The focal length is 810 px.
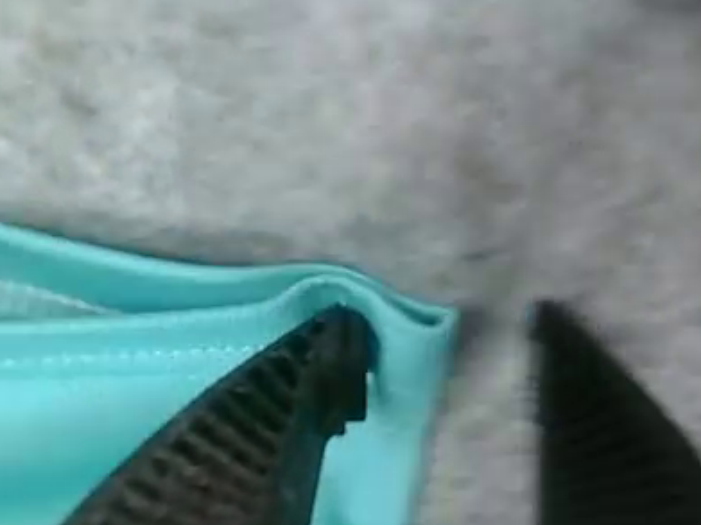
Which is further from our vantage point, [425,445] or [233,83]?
[425,445]

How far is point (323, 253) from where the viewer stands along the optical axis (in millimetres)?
107

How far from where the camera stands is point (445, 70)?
3.64 inches

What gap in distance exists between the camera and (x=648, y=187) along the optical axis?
96 mm

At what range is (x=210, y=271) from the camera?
0.361 feet

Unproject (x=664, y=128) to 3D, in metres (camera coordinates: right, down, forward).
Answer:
(0.037, -0.016, 0.092)

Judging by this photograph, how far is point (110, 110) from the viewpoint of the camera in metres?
0.101

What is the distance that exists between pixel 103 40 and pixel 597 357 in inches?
2.90

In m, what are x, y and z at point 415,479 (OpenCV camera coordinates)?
(0.010, 0.033, 0.124)

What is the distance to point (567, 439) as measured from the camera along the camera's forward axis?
0.321 ft

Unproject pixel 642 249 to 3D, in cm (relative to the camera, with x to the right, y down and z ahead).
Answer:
(3.7, -0.2, 10.1)

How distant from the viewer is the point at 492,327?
0.359ft

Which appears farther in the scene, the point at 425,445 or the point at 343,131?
the point at 425,445

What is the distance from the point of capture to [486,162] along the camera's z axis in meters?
0.098

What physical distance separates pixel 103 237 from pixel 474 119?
51 millimetres

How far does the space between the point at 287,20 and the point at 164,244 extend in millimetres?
35

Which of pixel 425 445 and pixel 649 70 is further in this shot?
pixel 425 445

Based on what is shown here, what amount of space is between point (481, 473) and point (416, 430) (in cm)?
1.3

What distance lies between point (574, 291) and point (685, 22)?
0.120 ft

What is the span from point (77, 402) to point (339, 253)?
0.148ft

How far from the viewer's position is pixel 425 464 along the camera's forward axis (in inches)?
4.84
